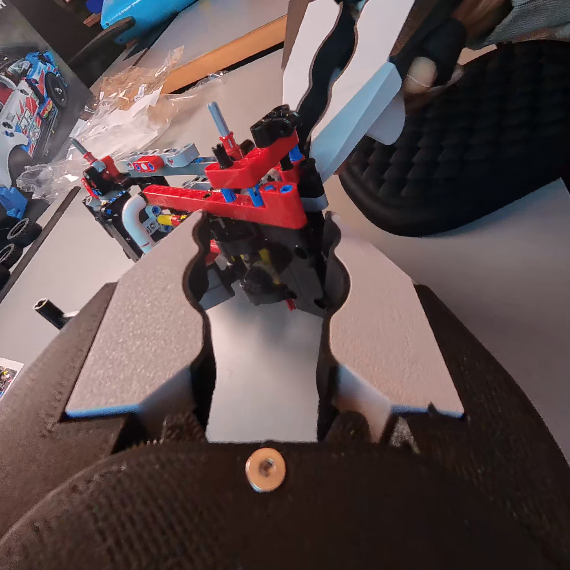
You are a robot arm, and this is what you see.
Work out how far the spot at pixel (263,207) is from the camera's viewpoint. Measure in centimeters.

12.7 cm.

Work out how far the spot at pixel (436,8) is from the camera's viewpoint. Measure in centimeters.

12.1 cm.

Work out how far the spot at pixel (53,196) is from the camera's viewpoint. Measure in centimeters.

47.6 cm.

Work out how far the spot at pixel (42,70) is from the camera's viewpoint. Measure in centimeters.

48.3 cm.

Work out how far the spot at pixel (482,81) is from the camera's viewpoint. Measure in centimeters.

23.1 cm.

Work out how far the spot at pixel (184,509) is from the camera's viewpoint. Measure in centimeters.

5.0 cm.

